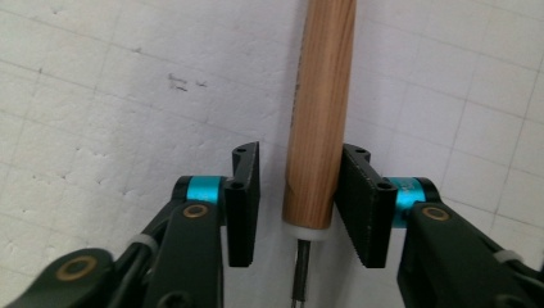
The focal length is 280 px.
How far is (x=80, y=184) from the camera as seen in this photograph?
112 millimetres

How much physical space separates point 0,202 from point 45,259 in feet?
0.098

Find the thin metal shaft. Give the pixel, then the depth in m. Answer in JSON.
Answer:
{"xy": [300, 276], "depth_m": 0.081}

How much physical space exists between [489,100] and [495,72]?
0.012m

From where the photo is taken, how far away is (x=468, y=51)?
11.2 cm

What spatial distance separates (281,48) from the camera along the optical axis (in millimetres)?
113

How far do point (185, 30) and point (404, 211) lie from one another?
10.4 cm

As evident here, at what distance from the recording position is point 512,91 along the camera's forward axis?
0.112 metres

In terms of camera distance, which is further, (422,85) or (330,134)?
(422,85)

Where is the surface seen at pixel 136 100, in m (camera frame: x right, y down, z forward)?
(-0.055, -0.022, 0.113)

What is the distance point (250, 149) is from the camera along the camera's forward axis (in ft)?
0.303

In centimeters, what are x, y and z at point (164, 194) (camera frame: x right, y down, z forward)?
(-4.3, 1.6, 11.2)

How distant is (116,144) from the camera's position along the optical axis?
11.3 centimetres

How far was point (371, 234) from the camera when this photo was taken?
2.69 inches

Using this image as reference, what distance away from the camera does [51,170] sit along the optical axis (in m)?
0.113

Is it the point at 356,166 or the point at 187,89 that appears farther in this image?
the point at 187,89

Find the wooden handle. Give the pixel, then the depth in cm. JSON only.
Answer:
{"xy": [320, 109], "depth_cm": 8.0}

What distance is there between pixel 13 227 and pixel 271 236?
105 millimetres
